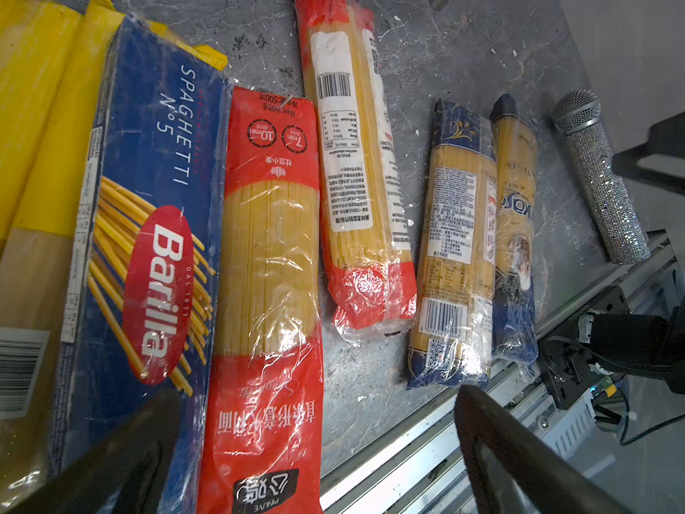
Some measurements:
[request] Judging by depth only, is pixel (653,363) nearer to the viewer than pixel (460,299)? (Y/N)
[reply] N.
[request] What distance separates pixel (389,479) from the camera?
[reply] Approx. 247 millimetres.
[request] What's the z-distance of pixel (314,410) from the camera?
[reply] Approx. 194 millimetres.
[request] How far away from the viewer does pixel (566,184) sit?
[reply] Approx. 433 millimetres.
[request] Pixel (365,43) and pixel (397,102): which one is nearer to the camera?
[reply] Pixel (365,43).
